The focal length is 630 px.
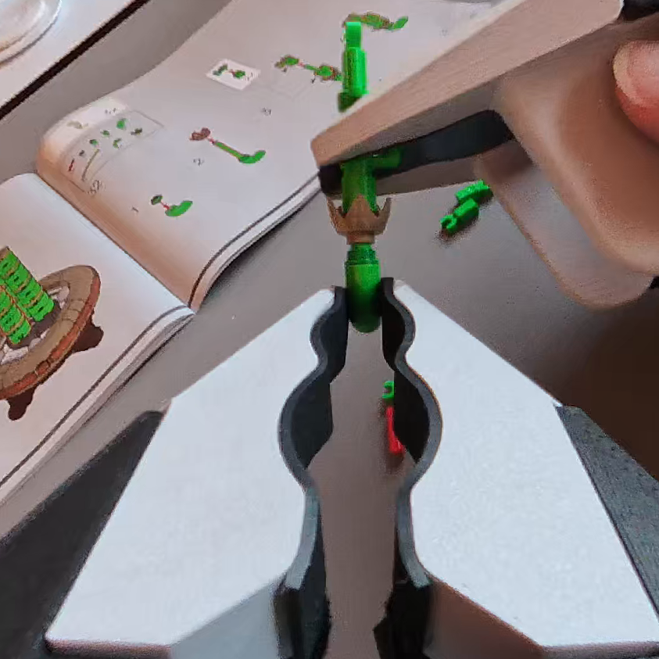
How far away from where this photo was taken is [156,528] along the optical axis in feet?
0.26

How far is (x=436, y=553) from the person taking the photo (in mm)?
72

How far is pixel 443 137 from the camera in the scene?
0.476ft

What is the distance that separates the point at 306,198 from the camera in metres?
0.27

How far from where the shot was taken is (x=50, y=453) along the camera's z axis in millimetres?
245

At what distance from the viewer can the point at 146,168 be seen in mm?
311

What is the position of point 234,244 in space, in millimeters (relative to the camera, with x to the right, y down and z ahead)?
(-38, -34, 260)

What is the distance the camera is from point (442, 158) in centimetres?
14.7

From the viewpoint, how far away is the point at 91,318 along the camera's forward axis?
272 millimetres

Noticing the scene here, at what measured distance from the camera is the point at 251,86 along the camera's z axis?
1.100ft
